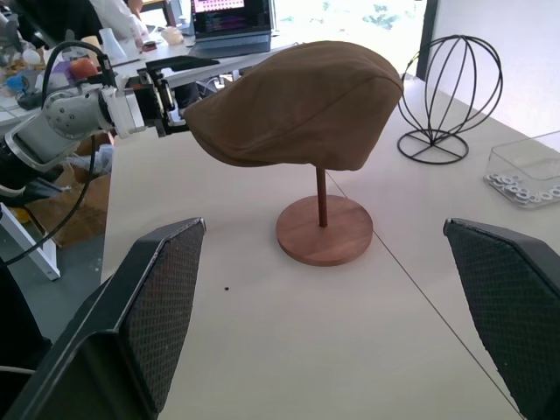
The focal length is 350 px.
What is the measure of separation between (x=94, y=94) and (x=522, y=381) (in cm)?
45.7

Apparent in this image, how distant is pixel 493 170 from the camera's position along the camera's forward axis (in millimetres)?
551

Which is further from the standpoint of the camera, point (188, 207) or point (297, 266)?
point (188, 207)

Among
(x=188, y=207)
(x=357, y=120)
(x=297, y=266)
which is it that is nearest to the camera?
(x=357, y=120)

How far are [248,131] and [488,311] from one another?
0.979 feet

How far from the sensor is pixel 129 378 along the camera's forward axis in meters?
0.062

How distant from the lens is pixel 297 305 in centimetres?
41.5

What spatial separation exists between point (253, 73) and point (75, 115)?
220 mm

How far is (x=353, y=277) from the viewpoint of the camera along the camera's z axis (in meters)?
0.440

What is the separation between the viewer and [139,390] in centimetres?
6.4

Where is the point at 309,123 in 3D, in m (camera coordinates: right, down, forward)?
(0.032, -0.081, 0.329)

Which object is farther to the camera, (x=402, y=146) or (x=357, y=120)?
(x=402, y=146)

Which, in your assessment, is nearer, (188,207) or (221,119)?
(221,119)

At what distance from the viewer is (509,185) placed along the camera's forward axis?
53.3 centimetres

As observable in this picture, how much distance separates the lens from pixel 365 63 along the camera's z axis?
1.119ft

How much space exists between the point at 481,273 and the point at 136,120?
1.327 feet

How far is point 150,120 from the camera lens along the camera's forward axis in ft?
1.412

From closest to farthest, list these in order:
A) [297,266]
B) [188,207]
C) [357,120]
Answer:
[357,120] < [297,266] < [188,207]

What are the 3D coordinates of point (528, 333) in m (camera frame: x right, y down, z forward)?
(0.051, 0.025, 0.069)

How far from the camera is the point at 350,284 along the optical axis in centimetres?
43.2

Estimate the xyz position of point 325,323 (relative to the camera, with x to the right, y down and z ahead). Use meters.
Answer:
(0.057, 0.131, 0.393)

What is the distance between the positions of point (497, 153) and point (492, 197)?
0.284 feet

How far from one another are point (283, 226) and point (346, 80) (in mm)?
243
